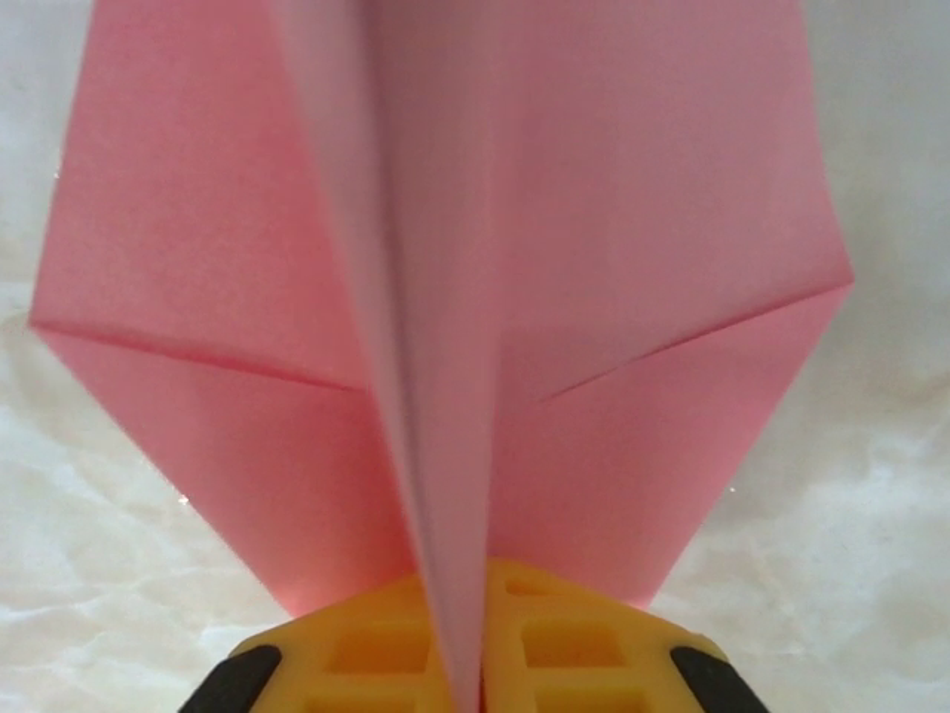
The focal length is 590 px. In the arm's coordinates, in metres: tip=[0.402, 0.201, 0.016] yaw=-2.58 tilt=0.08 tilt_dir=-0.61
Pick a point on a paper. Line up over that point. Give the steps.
Paper: pixel (520, 244)
Where the gripper would land: (480, 562)
Offset right in the image ≈ 0.005 m
Offset up in the image ≈ 0.053 m
Image right, in the arm's axes = (cos(yaw), sin(yaw)) = (cos(-2.58), sin(-2.58)) = (-0.846, -0.533)
Image up, in the arm's axes = (-sin(yaw), cos(yaw)) = (0.533, -0.846)
Move = offset right × image right + offset up × image up = 0.005 × (-0.846, -0.533) + 0.053 × (0.533, -0.846) = (0.024, -0.048) m
New position = tip + move = (0.402, 0.201) + (0.024, -0.048) = (0.426, 0.153) m
Length of the move = √(0.024² + (-0.048)²) = 0.054 m
Lined up already (within 0.02 m)? 0.054 ≥ 0.02, so no
